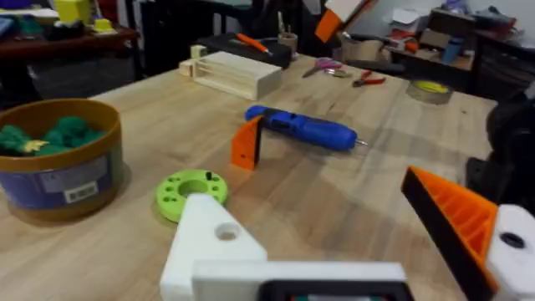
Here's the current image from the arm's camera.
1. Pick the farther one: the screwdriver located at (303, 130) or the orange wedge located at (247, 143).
screwdriver
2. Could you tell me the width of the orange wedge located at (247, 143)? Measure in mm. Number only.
43
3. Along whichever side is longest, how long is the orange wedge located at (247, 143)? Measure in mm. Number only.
75
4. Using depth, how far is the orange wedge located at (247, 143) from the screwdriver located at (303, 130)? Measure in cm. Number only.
12.6
